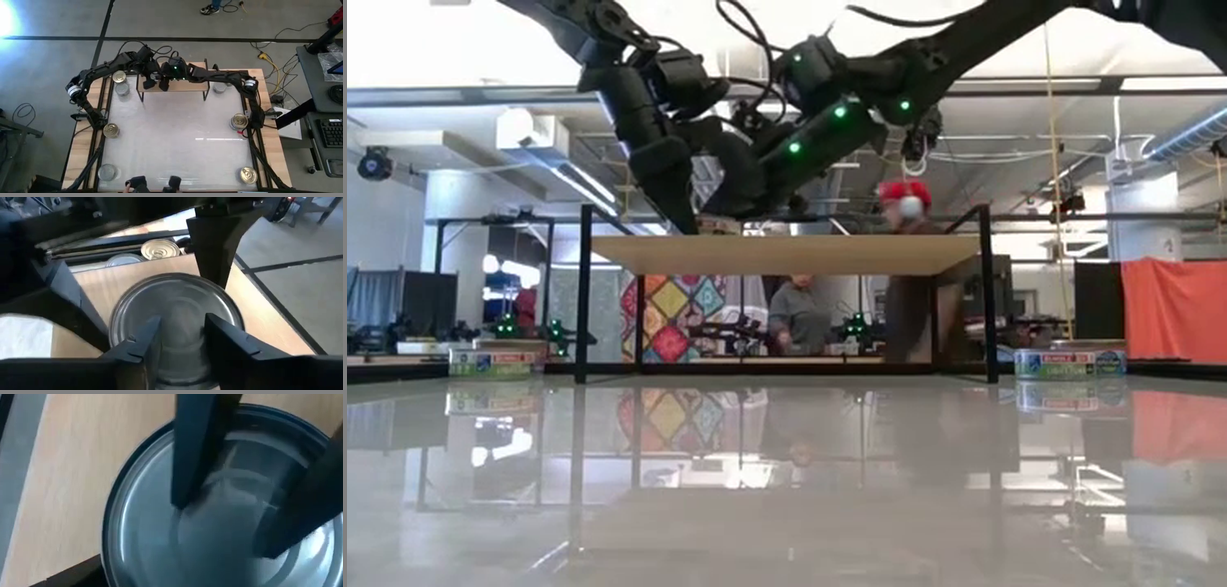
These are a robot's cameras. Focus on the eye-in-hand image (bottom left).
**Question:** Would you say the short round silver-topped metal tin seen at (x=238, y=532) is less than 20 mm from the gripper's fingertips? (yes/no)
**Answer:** No

